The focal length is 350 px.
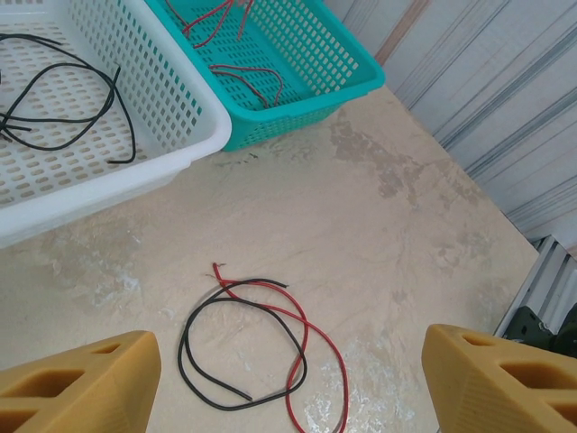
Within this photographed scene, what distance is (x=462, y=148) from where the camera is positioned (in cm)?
68.8

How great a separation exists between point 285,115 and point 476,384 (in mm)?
321

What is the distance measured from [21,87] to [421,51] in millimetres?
645

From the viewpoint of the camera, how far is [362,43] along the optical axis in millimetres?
745

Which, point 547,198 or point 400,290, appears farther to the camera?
point 547,198

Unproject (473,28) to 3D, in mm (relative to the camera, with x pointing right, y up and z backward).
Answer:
(324, 318, -595)

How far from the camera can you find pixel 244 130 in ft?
1.238

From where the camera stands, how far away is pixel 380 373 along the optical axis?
1.225 ft

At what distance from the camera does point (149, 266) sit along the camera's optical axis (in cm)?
33.4

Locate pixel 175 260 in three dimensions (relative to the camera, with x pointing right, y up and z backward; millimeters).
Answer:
(-108, -45, -347)

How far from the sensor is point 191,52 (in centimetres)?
34.6

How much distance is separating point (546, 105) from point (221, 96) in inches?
21.55

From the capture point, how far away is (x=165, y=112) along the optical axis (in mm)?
364

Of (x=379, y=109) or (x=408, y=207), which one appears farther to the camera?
(x=379, y=109)

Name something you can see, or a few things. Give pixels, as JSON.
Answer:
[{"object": "red cable", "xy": [307, 324]}, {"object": "black cable", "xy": [188, 347]}]

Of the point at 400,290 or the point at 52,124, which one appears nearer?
the point at 52,124

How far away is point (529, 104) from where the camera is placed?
0.584 metres

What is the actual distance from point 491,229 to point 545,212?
0.471 ft
